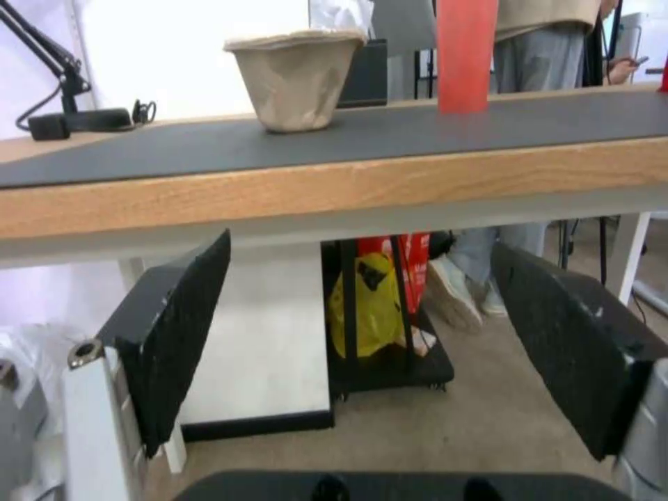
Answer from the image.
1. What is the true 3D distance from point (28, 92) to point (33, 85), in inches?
around 0.8 in
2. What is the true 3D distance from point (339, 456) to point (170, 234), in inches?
around 36.6 in
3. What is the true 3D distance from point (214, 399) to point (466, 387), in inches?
around 34.0 in
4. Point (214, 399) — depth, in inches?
around 42.0 in
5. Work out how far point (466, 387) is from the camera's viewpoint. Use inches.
around 46.9 in
